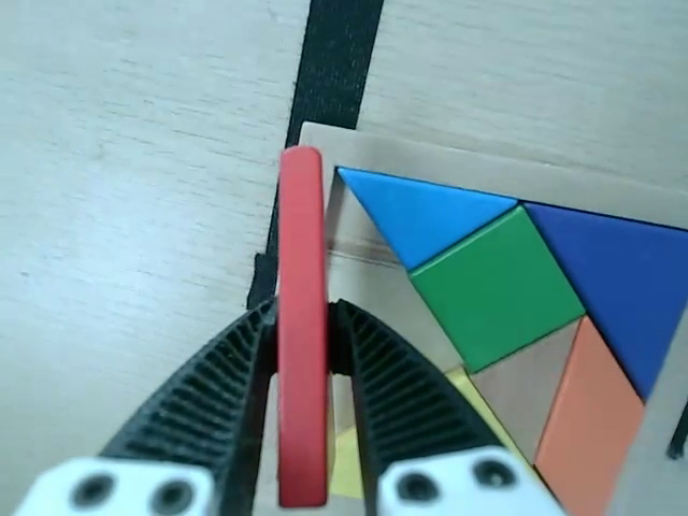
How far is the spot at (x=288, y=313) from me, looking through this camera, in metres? 0.106m
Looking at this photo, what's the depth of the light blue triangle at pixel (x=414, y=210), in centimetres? 13.5cm
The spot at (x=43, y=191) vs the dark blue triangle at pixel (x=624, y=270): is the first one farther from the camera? yes
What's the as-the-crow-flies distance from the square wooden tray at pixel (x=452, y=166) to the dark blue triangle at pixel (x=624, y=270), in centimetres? 5.3cm
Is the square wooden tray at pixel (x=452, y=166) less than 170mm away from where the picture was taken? yes
